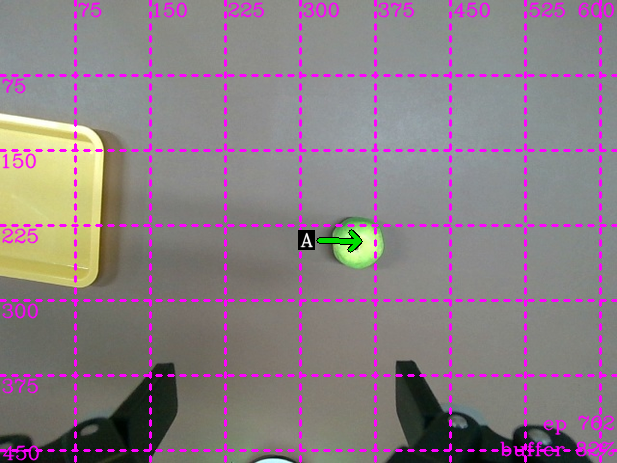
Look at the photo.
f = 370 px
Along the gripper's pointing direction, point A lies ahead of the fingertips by 39 cm.
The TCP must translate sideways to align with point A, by 9 cm right.
